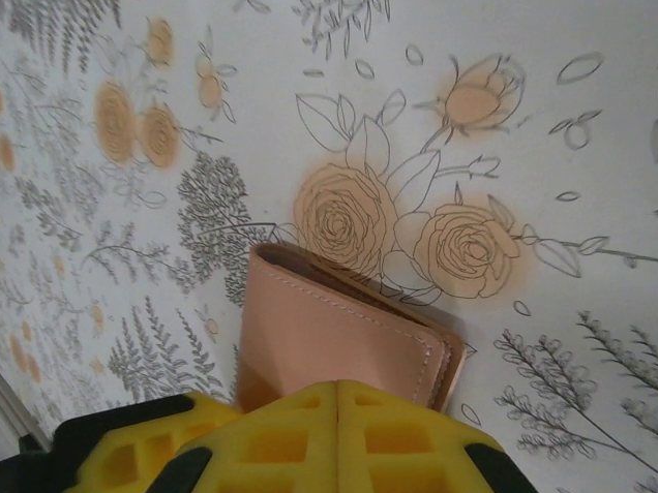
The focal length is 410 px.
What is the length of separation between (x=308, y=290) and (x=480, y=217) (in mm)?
54

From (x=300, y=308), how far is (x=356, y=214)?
3.4cm

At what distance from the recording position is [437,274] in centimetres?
11.5

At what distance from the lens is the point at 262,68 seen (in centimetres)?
14.0

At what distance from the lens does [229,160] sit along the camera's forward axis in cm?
15.9

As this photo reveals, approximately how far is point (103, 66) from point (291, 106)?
0.424 ft

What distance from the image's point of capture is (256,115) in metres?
0.146

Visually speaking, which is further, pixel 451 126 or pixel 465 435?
pixel 451 126

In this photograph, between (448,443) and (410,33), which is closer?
(448,443)

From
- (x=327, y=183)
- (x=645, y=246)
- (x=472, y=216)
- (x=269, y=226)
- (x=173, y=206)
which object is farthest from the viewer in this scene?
(x=173, y=206)

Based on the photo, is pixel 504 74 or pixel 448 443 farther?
pixel 504 74

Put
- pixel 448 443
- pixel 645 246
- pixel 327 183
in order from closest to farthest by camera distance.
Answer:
pixel 448 443 < pixel 645 246 < pixel 327 183

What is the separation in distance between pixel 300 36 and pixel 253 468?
121 millimetres

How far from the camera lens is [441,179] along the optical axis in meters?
0.109

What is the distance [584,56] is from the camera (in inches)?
3.34

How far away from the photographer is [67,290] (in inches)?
11.49

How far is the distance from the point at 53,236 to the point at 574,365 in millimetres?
323

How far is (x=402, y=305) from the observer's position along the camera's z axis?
0.123m

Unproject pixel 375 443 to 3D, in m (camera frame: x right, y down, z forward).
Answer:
(0.008, 0.036, 0.073)

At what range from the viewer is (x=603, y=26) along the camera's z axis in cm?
8.2

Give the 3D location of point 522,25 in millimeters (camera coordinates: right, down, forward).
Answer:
(44, -50, 90)

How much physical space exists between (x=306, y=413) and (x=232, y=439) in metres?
0.014

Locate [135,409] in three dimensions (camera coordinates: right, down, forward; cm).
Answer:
(-6.1, 5.2, 12.7)
